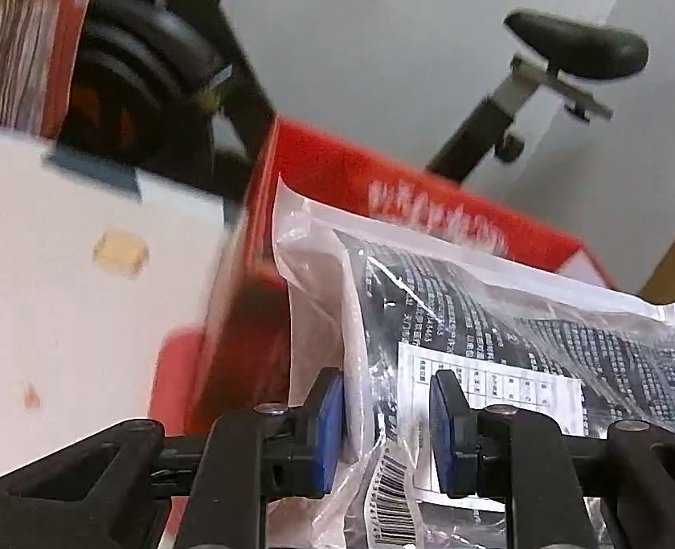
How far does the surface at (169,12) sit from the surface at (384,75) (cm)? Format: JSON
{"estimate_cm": 49.8}
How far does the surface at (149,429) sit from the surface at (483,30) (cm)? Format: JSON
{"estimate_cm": 120.6}
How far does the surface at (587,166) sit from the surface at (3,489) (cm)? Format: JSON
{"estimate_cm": 116.5}
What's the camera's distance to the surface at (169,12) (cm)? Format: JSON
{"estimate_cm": 82.2}
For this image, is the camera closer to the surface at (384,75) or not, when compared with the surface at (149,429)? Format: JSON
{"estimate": false}
